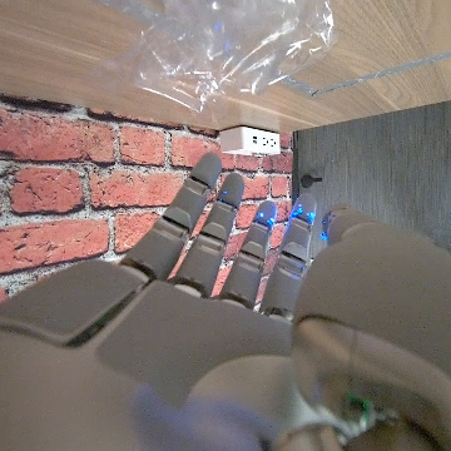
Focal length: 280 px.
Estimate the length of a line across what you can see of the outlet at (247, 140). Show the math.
Real size ≈ 14.3 cm
Opposite edges: (219, 140), (278, 140)
Size in pixels = 278 − 219 = 59 px
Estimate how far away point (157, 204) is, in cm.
52.9
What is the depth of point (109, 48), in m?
0.257
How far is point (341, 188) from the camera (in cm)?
184.0
